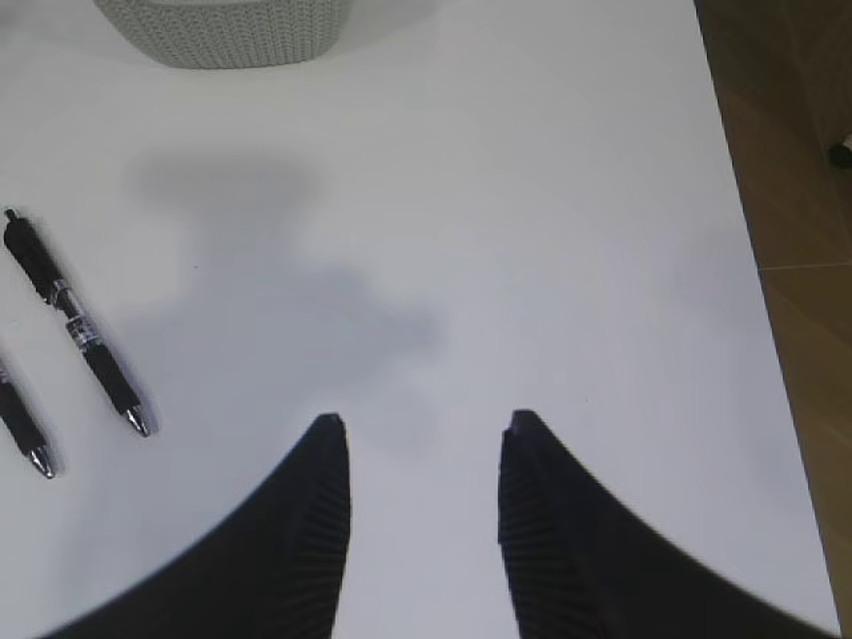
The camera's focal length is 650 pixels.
<question>Tell me the along-axis distance from the gripper's tips to the black pen @ [21, 240]. Report lengths in mm.</question>
<answer>239</answer>
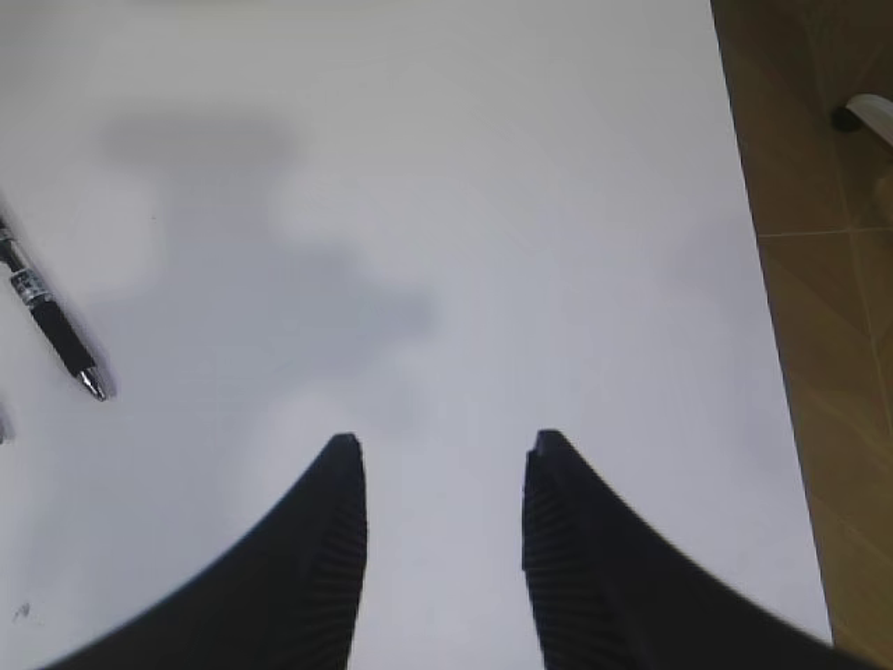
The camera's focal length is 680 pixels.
<question>Tell me the along-axis distance from the gripper's tips to the black pen @ [25, 279]. Report lengths in mm.</question>
<answer>209</answer>
